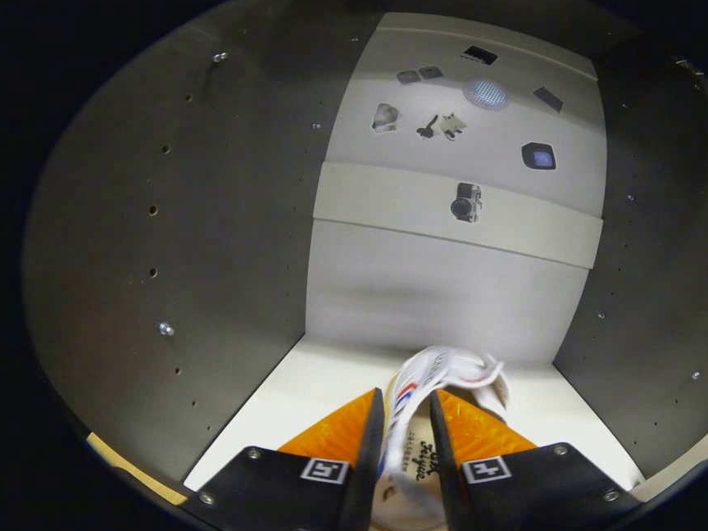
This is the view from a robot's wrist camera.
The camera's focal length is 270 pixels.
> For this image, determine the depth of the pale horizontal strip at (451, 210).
27.1 cm.
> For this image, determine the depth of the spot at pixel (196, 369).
13.7 cm.
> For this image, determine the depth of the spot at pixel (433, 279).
28.8 cm.
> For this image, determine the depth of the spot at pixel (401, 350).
31.1 cm.
